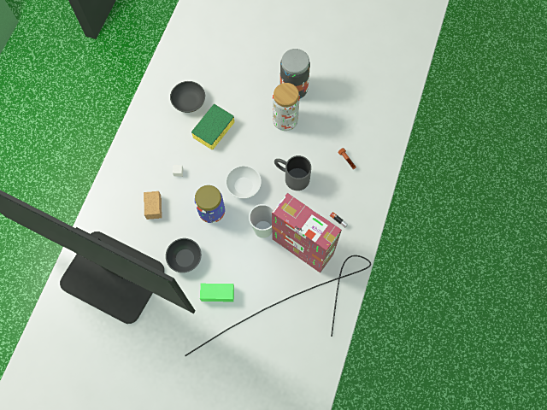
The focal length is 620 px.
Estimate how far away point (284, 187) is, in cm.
161.5
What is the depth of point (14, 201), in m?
1.124
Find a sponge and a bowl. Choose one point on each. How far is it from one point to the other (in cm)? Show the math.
Sponge: at (213, 126), depth: about 163.6 cm
Bowl: at (187, 96), depth: about 170.4 cm
Difference in the image plane: about 11.9 cm
Depth difference = 170.4 - 163.6 = 6.8 cm
Distance = sqrt(difference in the image plane^2 + depth difference^2) = sqrt(11.9^2 + 6.8^2) = 13.7 cm
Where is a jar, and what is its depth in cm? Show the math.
Position in the image: (209, 203)
Edge pixels: (196, 208), (222, 199)
Size in the image = sqrt((222 - 196)^2 + (208 - 199)^2) = 28 px
Physical size: about 6.6 cm
Depth = focal length * physical size / size in the image = 620 * 6.6 / 28 = 146.1 cm
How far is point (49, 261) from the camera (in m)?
2.366
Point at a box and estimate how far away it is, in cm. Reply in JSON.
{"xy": [304, 232], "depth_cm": 135.7}
